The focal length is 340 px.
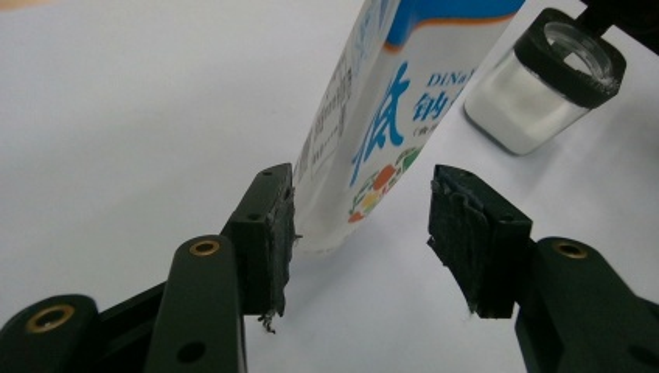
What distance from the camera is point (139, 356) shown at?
6.4cm

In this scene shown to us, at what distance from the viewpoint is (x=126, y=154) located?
0.198 metres

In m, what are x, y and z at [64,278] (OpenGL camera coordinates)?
(-0.127, -0.044, -0.160)

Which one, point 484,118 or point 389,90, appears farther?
point 484,118

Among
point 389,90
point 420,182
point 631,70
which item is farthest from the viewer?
point 631,70

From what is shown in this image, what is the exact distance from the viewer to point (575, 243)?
0.071 metres

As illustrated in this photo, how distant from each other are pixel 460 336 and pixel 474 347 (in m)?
0.010

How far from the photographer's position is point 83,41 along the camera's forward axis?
0.229 metres

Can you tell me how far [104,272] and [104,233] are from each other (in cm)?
2.1

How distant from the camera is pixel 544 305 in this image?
63mm

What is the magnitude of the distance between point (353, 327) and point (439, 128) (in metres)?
0.177

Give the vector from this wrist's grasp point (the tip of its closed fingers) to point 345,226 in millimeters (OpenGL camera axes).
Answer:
(-2, -16, -46)

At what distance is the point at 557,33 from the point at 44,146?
0.356 m

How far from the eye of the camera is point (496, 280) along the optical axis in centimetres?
7.8

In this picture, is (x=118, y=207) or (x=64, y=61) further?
(x=64, y=61)

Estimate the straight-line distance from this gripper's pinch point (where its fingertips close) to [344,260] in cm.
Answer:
10.1

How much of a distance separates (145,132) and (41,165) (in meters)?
0.055

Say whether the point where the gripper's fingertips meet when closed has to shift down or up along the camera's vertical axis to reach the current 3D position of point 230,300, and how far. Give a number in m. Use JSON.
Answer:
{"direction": "down", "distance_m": 0.018}

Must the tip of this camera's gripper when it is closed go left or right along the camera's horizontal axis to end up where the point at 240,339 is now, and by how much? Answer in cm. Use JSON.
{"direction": "left", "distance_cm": 2.4}

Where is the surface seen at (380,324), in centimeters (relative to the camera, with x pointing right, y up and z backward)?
(2.9, -7.8, -19.1)

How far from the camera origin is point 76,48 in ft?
0.735

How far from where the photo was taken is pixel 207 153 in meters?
0.213

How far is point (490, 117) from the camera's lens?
27.9cm

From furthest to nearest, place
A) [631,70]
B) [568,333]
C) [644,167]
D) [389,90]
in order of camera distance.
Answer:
[631,70] > [644,167] > [389,90] > [568,333]

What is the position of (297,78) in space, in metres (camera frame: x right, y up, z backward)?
(-0.025, 0.085, -0.265)

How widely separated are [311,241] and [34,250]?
13.4cm

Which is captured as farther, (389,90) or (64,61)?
(64,61)
